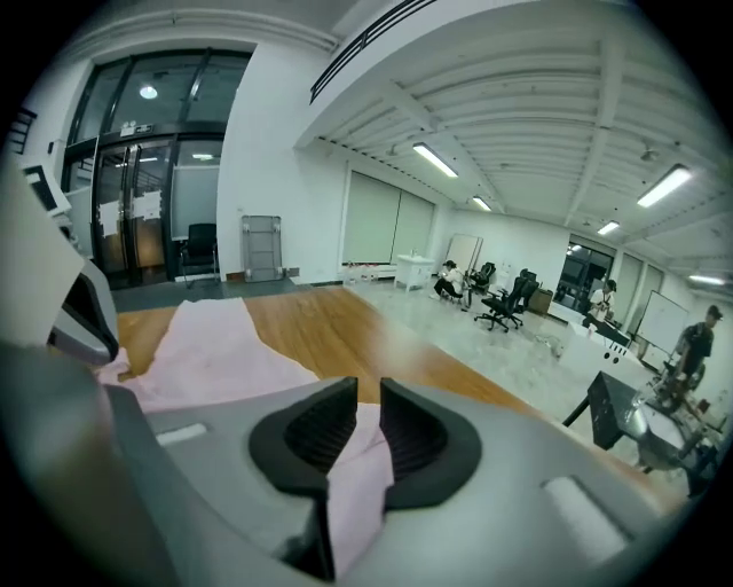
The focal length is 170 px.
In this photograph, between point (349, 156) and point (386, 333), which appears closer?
point (386, 333)

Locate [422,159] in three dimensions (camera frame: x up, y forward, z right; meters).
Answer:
(2.674, 2.866, 1.080)

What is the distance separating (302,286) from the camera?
298.4 cm

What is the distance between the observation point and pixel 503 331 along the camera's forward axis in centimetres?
264.7

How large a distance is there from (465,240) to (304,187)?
519.9 centimetres

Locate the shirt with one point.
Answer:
(361, 470)

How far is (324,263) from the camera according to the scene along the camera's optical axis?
3.561m

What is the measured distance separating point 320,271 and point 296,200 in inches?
58.25

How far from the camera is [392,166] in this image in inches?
139.88

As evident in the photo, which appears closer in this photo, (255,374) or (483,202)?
(255,374)

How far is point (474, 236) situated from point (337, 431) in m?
6.477

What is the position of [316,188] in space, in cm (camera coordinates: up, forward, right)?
(198.7, 290.8, -97.5)

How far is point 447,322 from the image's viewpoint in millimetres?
2785

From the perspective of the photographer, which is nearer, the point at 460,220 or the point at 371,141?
the point at 371,141

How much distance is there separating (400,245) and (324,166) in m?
2.988

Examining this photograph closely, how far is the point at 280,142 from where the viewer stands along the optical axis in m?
2.179

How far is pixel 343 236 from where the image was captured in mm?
3571

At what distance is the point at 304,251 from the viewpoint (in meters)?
3.193
